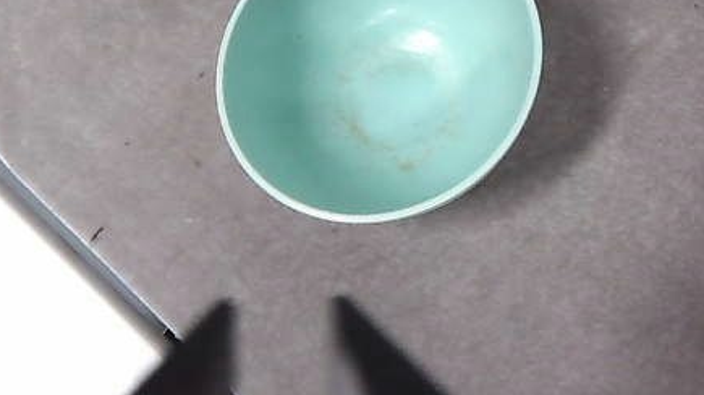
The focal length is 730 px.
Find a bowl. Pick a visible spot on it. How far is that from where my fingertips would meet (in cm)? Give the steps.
Where the fingertips would meet: at (285, 322), depth ~ 12.3 cm
Bowl: at (381, 60), depth ~ 31.7 cm
Ahead = object depth - fingertip depth = 31.7 - 12.3 = 19.4 cm
Right of the fingertips ~ 4.3 cm
Down from the fingertips ~ -6.7 cm
Total distance = sqrt(ahead**2 + right**2 + down**2) = sqrt(19.4**2 + 4.3**2 + (-6.7)**2) = 21.0 cm
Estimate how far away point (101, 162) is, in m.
0.36
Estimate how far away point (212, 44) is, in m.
0.35
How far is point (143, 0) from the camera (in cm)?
37.6
